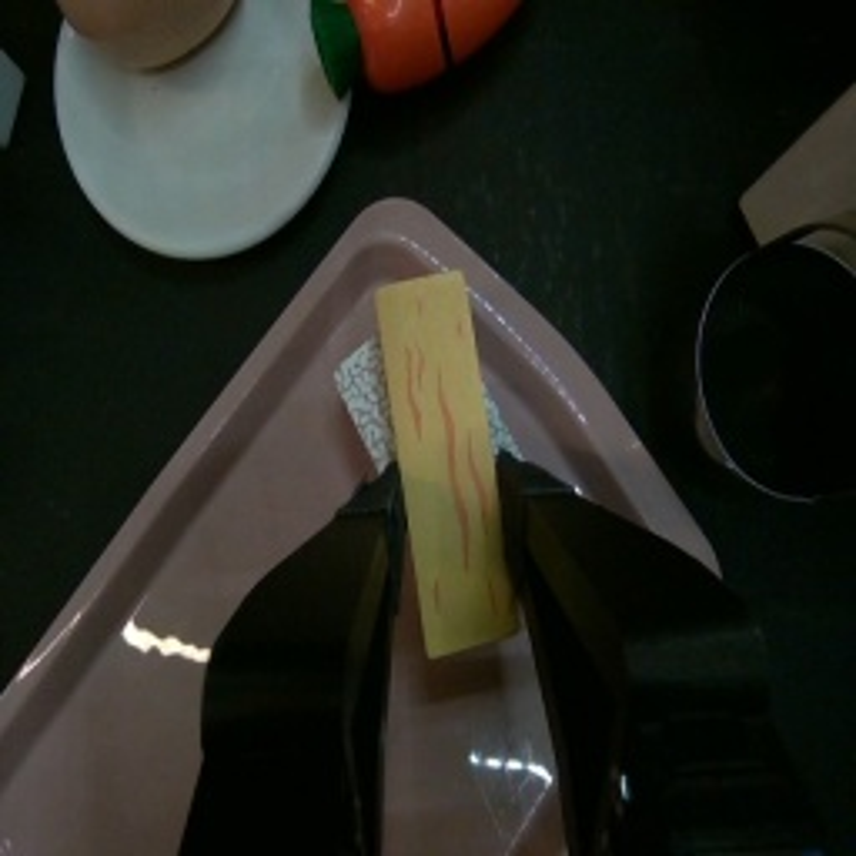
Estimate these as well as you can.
Operator: Taking depth into account, what's the distance between the egg block near column 439, row 436 and the white plate near column 188, row 152, in m?
Robot: 0.120
Operator: Width of the egg block please. (Unit: m)
Robot: 0.024
Operator: What distance is the pink tray from the camera at, in m?
Robot: 0.169
Operator: Of the white plate and the egg block, which lies nearer to the camera?
Robot: egg block
